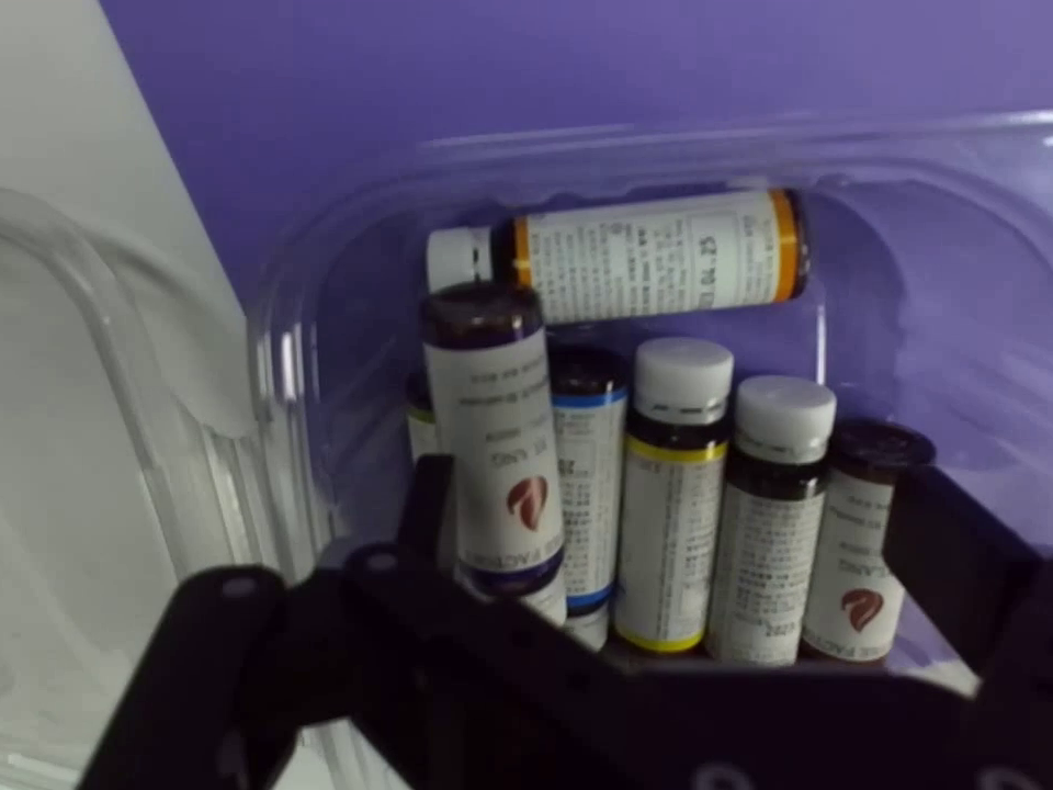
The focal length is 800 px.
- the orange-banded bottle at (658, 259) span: 75 mm
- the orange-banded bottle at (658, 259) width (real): 23 mm
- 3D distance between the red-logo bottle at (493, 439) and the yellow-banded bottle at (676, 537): 58 mm
